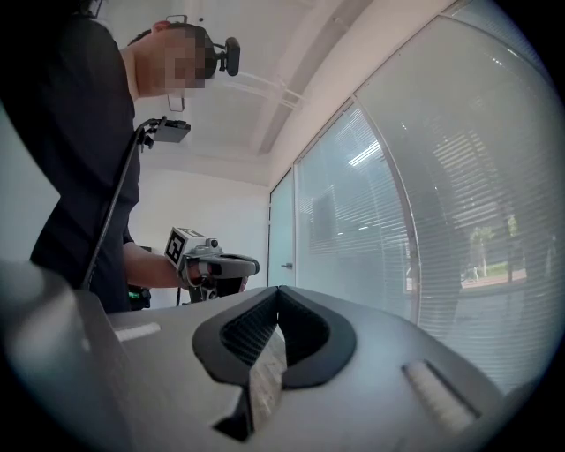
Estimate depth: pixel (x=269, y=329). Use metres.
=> 0.088 m
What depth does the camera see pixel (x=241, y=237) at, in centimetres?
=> 205.4 cm
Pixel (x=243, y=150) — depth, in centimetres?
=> 245.9 cm
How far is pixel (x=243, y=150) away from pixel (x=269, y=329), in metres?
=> 2.910 m
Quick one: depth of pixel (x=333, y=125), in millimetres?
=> 1005 mm
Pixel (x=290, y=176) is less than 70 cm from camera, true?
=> no
